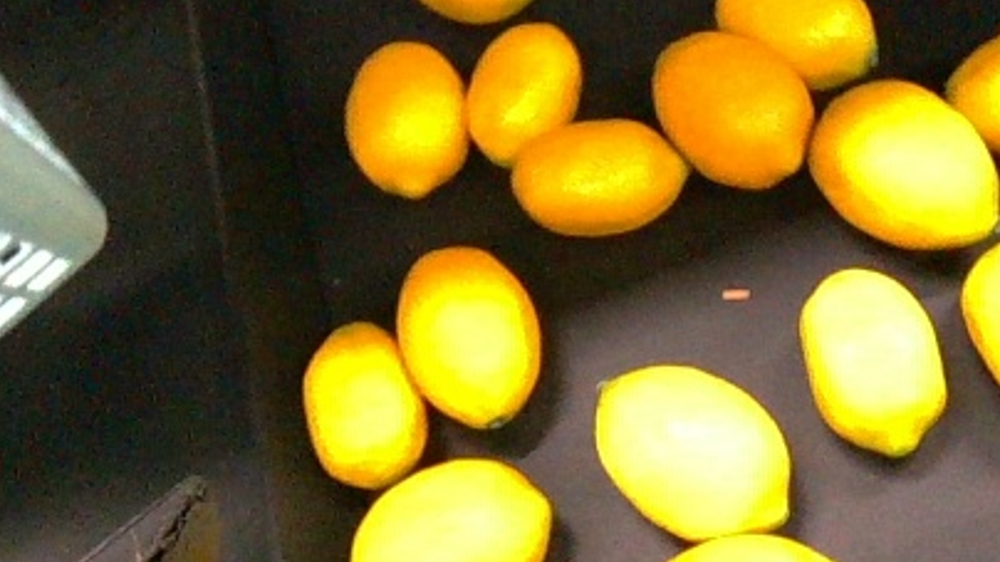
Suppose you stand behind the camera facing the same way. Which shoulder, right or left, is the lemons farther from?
Left.
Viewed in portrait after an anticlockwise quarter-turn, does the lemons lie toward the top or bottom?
Top.
